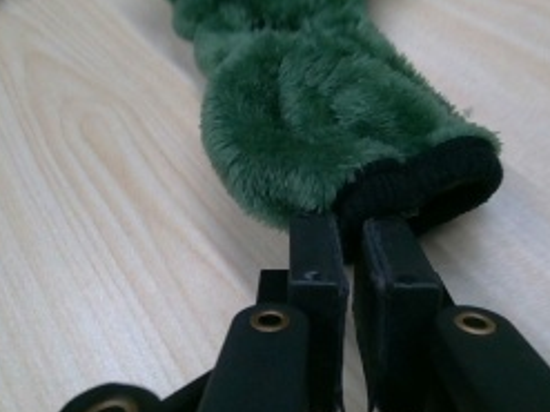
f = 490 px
When the black ribbed cuff @ (421, 185) and the spot at pixel (205, 52) are compared by camera distance, the farther is the spot at pixel (205, 52).
Of the pair the spot at pixel (177, 161) and the spot at pixel (30, 390), the one farther out is the spot at pixel (177, 161).
Along the camera's viewing axis, the spot at pixel (386, 386) is 7.3 cm out.
